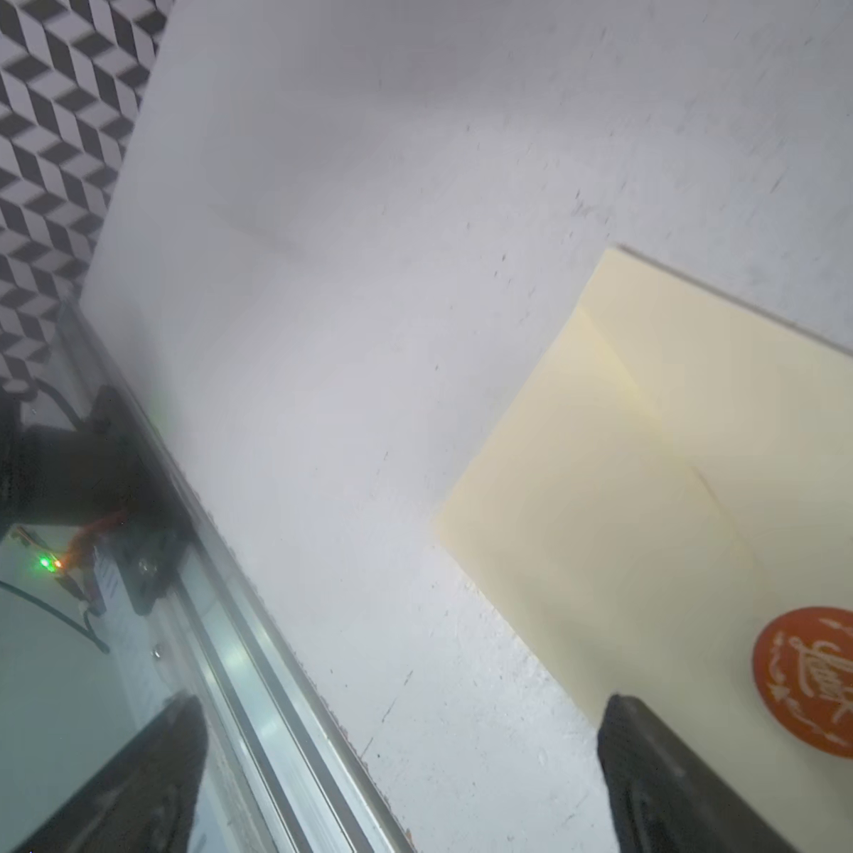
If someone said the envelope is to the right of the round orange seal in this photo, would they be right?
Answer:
no
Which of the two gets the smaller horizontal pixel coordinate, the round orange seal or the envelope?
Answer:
the envelope
